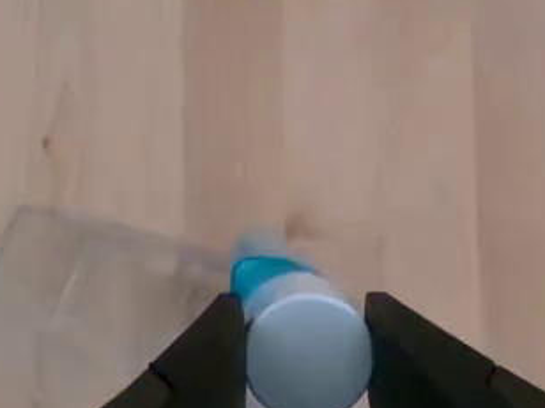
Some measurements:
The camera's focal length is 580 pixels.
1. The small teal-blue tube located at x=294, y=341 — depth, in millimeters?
95 mm
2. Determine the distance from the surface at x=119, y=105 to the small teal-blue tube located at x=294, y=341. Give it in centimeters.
20.4 cm
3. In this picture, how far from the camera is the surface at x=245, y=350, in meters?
0.087 m
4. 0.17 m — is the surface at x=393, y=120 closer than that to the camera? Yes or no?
no
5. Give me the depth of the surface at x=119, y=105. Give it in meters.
0.271 m
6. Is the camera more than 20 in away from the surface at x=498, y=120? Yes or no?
no
